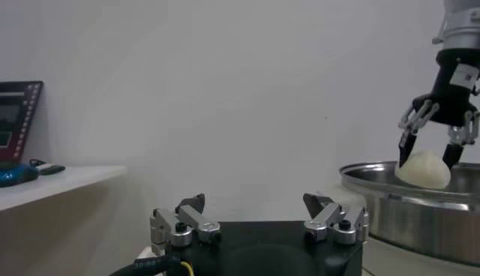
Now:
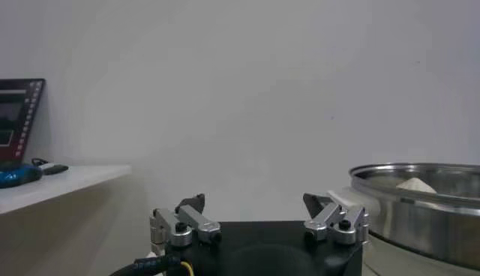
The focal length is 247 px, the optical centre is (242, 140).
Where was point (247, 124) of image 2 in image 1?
[243, 124]
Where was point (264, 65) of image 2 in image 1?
[259, 66]
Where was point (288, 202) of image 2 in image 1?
[286, 202]
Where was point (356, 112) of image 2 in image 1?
[350, 111]
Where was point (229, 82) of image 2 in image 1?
[225, 83]
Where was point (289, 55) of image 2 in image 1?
[284, 55]
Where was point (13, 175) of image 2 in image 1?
[10, 175]
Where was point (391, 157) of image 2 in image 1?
[385, 156]
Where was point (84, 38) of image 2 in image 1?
[81, 40]
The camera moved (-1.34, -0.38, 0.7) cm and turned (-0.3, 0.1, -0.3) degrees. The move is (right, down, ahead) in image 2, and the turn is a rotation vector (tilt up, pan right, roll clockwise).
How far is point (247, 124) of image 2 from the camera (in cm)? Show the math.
Same point in image 1: (243, 124)
Lens distortion: small
With the camera's turn undone = (243, 124) rotated by (0.3, -0.1, 0.3) degrees = (243, 123)
Disparity in x = 243 - 247 = -4 px, too small to triangulate
Depth: about 64.9 cm
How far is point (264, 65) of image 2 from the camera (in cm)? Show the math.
Same point in image 1: (259, 66)
Lens distortion: small
With the camera's turn undone = (259, 66) rotated by (0.3, -0.1, 0.3) degrees = (259, 65)
Disparity in x = 259 - 264 = -5 px, too small to triangulate
Depth: about 64.2 cm
